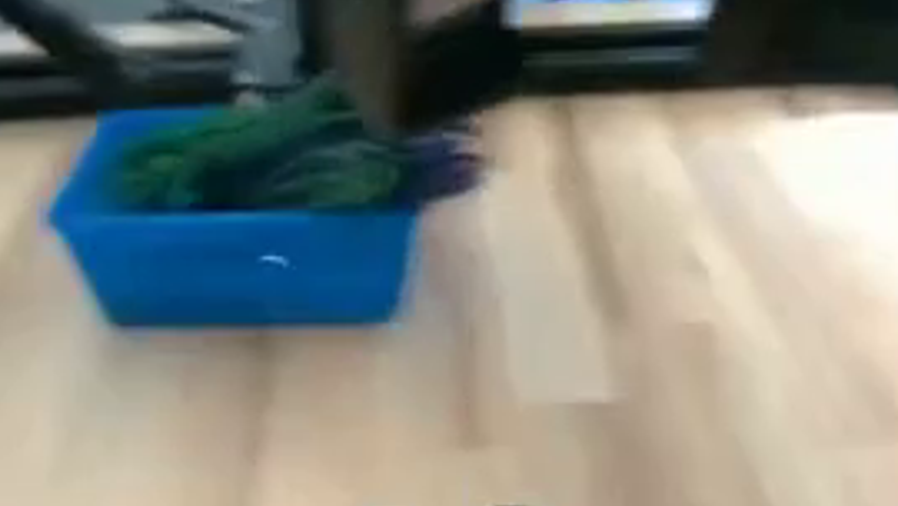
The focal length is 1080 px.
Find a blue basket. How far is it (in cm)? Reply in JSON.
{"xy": [181, 267], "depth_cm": 42.9}
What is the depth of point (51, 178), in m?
0.593
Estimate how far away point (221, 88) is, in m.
0.656
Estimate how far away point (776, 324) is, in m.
0.440
